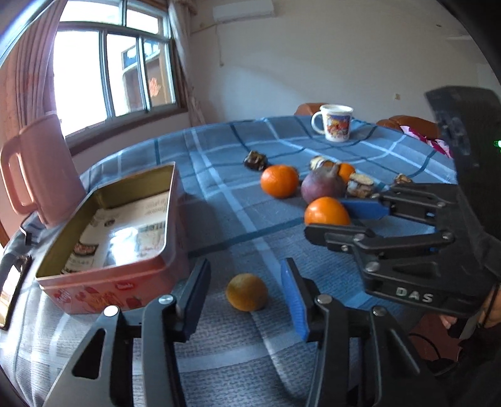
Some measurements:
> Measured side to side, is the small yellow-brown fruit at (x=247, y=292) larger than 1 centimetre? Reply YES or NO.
YES.
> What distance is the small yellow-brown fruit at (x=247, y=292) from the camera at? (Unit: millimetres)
Around 110 millimetres.
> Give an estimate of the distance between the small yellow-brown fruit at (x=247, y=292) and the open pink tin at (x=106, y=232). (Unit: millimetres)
About 212 millimetres apart.
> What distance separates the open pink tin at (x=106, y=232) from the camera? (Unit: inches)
Looks like 8 inches.
